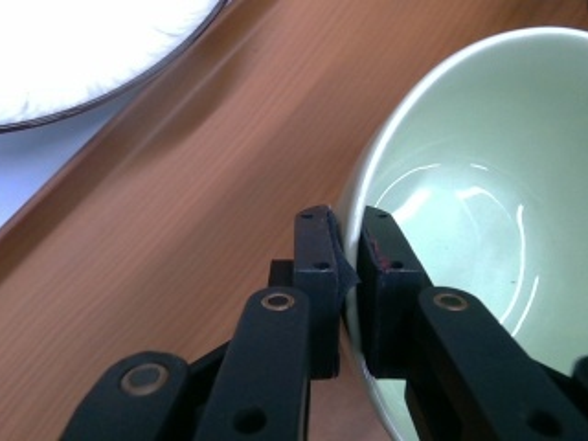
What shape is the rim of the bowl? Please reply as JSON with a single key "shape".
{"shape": "round"}

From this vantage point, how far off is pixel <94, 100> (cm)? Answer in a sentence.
The camera is 11.6 centimetres from pixel <94, 100>.

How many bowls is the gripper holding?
Just one bowl

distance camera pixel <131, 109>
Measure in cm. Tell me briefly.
Around 13.6 centimetres.

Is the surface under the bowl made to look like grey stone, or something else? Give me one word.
Wood

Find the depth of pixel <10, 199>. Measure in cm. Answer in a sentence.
Pixel <10, 199> sits about 13.5 centimetres away.

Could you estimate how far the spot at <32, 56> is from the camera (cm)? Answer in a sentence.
Its depth is about 13.2 centimetres.

